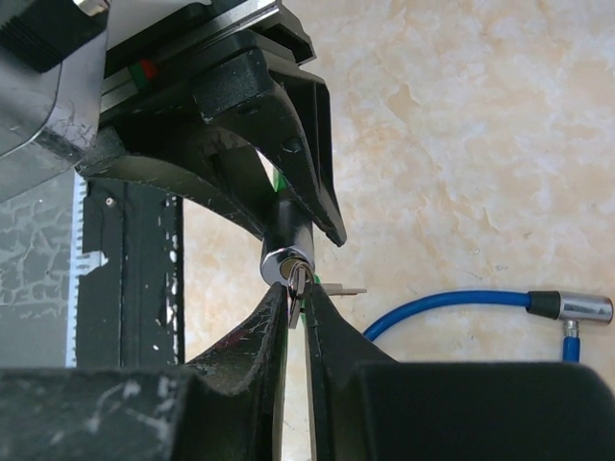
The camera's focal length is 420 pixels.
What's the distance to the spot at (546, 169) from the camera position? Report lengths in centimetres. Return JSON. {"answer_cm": 38.2}
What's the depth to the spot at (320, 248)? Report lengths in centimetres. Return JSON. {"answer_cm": 41.2}
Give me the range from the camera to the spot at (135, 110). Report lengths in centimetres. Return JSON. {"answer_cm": 12.3}
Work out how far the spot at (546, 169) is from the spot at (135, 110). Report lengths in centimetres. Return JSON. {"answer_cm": 37.7}
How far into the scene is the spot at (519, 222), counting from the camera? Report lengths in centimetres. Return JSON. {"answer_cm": 37.8}
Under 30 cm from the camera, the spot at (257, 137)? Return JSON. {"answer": true}
